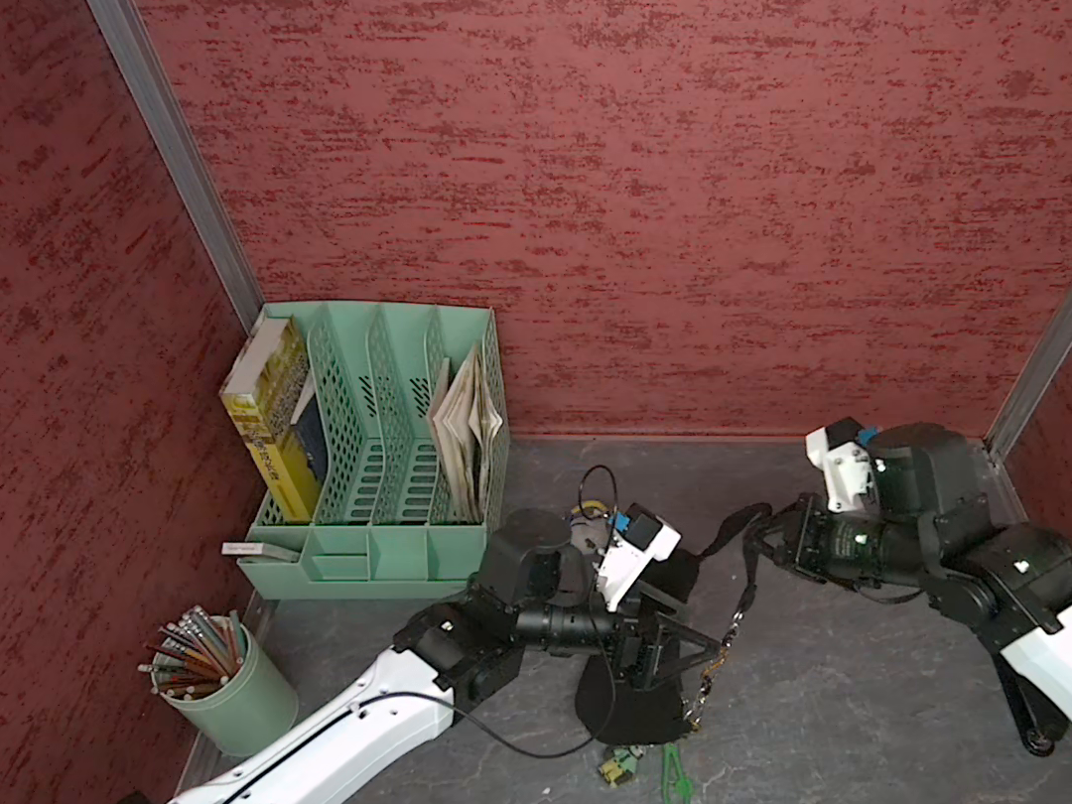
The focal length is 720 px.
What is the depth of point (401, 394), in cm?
113.3
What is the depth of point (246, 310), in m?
1.028
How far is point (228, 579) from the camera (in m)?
1.018
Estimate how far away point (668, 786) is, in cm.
86.4
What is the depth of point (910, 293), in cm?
104.9
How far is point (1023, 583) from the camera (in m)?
0.465
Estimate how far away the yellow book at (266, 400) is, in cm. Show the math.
Physical span ≈ 23.4 cm
Edges: (260, 315), (273, 484)
Span in pixels = √((273 - 260)² + (484 - 315)²) = 169 px
Distance from the camera = focal length · physical span / span in pixels = 720 · 23.4 / 169 = 99.7 cm
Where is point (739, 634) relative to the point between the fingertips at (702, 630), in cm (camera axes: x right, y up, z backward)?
4.3, -1.1, -4.0
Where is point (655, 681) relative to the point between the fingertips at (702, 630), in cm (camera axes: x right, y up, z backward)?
-4.8, -3.3, 6.5
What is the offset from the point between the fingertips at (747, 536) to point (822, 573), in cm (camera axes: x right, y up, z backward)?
4.9, -2.8, 8.6
